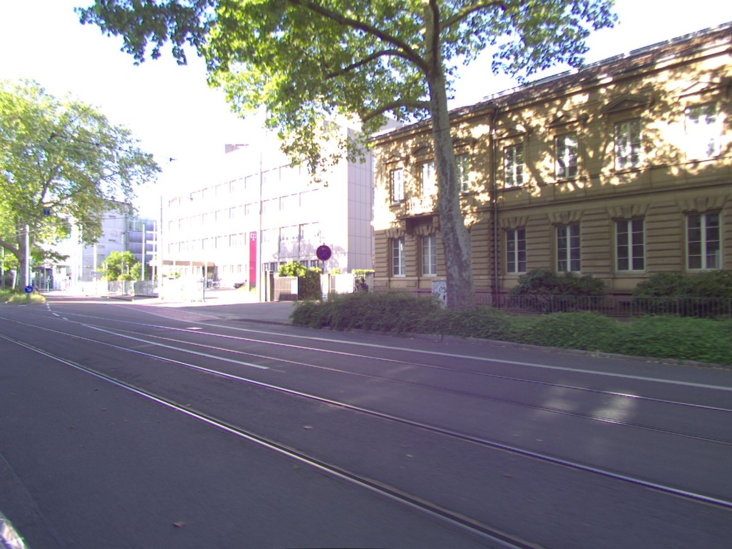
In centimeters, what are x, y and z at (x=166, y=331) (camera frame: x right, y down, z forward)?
(-571, 156, 1274)

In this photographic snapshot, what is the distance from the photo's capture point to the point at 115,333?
11.7m

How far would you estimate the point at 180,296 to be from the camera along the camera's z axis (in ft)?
130

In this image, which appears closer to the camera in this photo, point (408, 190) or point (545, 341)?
point (545, 341)

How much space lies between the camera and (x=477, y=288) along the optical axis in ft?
42.9

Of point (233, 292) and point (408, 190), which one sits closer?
point (408, 190)

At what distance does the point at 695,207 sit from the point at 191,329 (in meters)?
19.4

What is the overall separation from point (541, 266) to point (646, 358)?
11.5 m

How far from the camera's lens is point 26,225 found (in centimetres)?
4120

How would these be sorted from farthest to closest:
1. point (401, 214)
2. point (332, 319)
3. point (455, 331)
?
1. point (401, 214)
2. point (332, 319)
3. point (455, 331)

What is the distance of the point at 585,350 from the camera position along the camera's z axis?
966 cm

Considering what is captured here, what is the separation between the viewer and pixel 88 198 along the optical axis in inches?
1757

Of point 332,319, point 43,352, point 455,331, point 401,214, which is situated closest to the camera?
point 43,352

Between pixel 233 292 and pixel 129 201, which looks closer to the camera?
pixel 233 292

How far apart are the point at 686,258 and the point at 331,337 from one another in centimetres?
1577

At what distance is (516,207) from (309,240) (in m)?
44.9

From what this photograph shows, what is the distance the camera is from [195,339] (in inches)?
420

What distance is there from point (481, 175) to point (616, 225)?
21.9ft

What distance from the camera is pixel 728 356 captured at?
862 centimetres

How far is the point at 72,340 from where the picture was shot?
10373mm

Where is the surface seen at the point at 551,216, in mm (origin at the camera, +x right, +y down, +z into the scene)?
(8745, -2674, 22098)

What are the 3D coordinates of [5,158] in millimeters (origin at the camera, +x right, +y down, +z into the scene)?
(-30574, -9538, 37020)

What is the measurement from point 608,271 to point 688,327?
11958 millimetres
